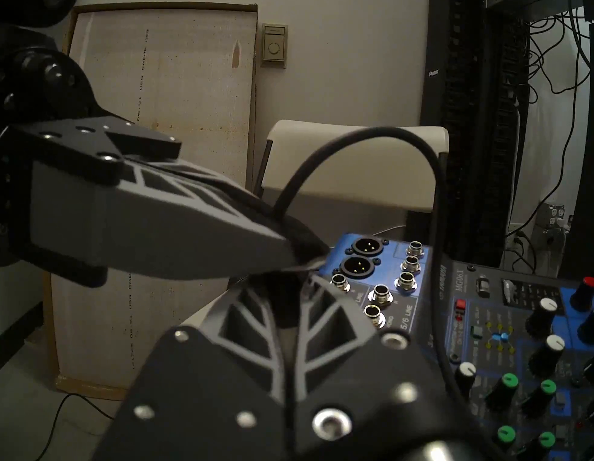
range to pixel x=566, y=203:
119.1 centimetres
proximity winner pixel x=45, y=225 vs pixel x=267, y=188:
Pixel x=45, y=225
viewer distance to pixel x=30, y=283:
98.3 centimetres
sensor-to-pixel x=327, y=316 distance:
9.0 centimetres
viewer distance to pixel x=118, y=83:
77.6 centimetres
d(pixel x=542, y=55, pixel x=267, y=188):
106.6 centimetres
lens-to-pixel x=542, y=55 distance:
83.4 centimetres
